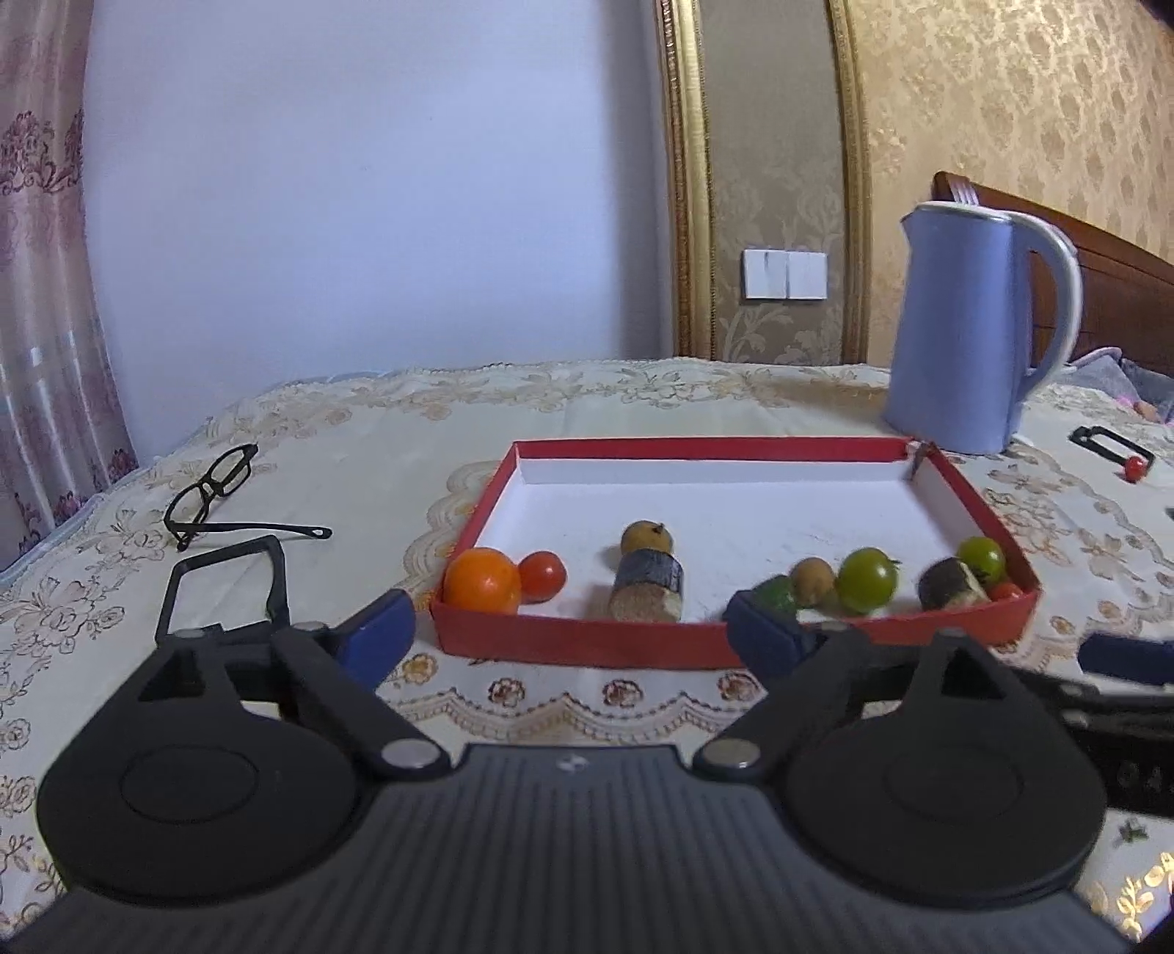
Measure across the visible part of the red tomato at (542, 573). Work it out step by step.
Real size ≈ 2.6 cm
Edge pixels: (539, 551), (546, 601)
Apparent size = √((546 - 539)² + (601 - 551)²) = 50 px
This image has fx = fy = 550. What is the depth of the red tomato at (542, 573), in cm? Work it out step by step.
Depth = focal length · real size / apparent size = 550 · 2.6 / 50 = 28.6 cm
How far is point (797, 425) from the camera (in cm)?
48.6
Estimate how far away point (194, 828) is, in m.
0.04
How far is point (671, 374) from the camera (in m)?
0.65
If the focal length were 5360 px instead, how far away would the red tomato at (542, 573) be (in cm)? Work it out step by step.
Depth = focal length · real size / apparent size = 5360 · 2.6 / 50 = 278.7 cm
